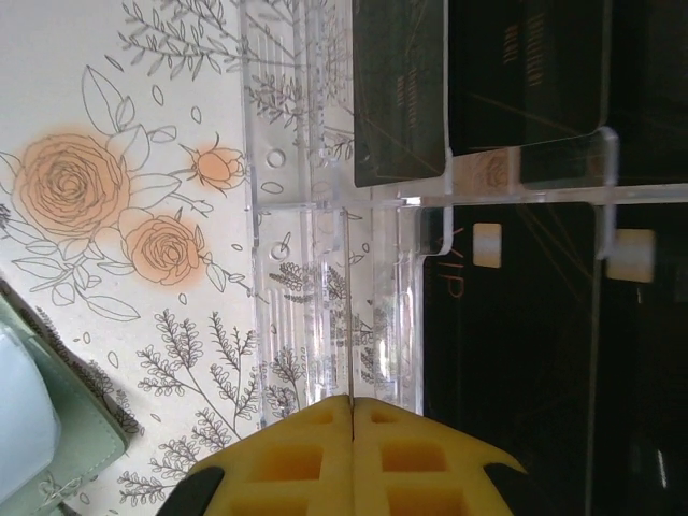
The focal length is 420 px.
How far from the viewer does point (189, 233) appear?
165 millimetres

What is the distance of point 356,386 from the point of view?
7.06 inches

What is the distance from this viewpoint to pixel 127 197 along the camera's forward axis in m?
0.161

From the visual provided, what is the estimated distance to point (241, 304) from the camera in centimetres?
17.0

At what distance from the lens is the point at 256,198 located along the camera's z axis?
0.545 feet

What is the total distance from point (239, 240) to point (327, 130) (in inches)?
2.20

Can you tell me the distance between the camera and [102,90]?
156mm

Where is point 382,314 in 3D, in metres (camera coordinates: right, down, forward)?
(0.015, 0.024, 0.177)

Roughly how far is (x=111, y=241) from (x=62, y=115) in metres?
0.049

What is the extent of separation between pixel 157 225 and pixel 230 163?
37mm

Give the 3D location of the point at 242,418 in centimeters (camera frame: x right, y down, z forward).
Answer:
(-4.4, 6.7, 17.5)

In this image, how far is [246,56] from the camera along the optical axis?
6.30 inches

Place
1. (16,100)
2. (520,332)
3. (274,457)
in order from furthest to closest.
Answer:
1. (16,100)
2. (520,332)
3. (274,457)

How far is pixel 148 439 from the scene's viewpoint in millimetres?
172

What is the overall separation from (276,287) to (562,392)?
11.3 centimetres

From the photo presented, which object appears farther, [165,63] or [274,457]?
[165,63]

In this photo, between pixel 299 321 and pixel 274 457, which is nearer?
pixel 274 457

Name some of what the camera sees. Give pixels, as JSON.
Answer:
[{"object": "clear plastic tray", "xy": [312, 269]}]
